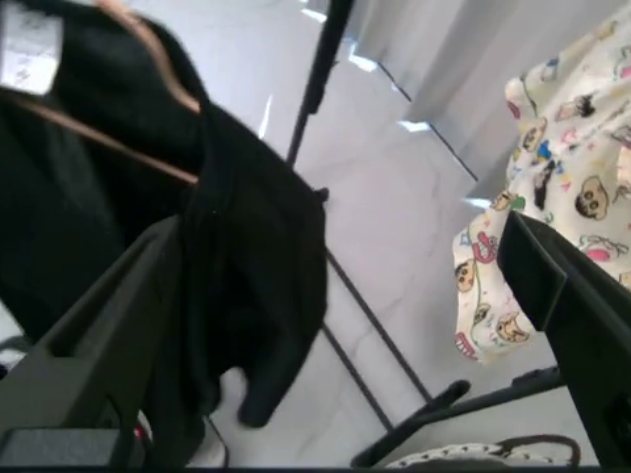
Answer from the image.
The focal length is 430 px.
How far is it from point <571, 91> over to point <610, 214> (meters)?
0.2 m
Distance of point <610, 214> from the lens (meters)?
0.5 m
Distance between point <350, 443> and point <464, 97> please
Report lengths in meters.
1.2 m
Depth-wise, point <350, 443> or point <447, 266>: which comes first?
point <350, 443>
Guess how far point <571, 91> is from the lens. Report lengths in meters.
0.6 m
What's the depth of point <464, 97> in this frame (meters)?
1.6 m
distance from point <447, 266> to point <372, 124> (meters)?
0.6 m
